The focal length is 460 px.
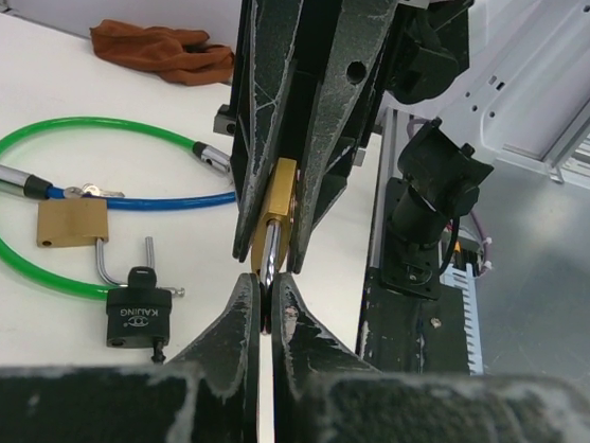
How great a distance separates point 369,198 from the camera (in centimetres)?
62.6

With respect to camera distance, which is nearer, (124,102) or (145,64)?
(124,102)

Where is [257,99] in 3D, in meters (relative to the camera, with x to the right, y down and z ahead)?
(-0.015, -0.047, 0.177)

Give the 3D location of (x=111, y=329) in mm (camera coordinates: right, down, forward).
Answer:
(-155, 91, 378)

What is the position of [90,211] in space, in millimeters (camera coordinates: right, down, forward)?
(-213, -11, 466)

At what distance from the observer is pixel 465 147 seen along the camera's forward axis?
0.465 meters

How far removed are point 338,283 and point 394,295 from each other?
0.211 feet

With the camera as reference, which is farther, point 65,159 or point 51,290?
point 65,159

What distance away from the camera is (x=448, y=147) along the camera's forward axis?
476 mm

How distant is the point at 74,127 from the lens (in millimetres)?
576

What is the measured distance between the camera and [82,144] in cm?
55.8

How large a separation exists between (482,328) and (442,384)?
52.6 centimetres

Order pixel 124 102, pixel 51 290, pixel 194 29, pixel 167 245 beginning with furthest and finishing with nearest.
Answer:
pixel 194 29
pixel 124 102
pixel 167 245
pixel 51 290

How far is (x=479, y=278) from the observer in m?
0.566

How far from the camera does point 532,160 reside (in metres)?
0.798

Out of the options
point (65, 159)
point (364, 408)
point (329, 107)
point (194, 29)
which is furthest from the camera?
point (194, 29)

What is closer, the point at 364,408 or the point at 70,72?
the point at 364,408

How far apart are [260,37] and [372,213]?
448mm

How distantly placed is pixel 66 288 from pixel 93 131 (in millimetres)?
251

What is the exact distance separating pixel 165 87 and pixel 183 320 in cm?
40.8

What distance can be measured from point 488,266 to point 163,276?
393 mm

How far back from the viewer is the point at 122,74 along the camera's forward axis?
2.252 ft

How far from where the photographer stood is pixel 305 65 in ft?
0.656
